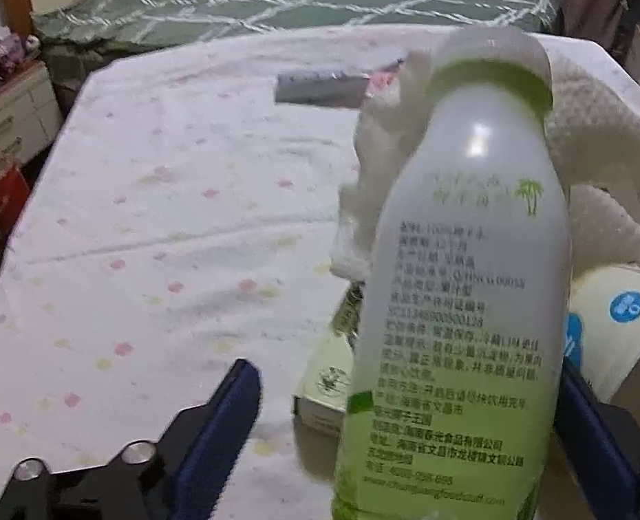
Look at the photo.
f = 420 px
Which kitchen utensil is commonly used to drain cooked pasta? A colander
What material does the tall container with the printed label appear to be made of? Plastic
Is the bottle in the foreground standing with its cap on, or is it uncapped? Standing with its cap on
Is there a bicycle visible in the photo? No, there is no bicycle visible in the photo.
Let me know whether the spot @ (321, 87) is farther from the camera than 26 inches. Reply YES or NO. NO
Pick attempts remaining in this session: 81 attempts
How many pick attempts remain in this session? There are 81 pick attempts remaining in this session.
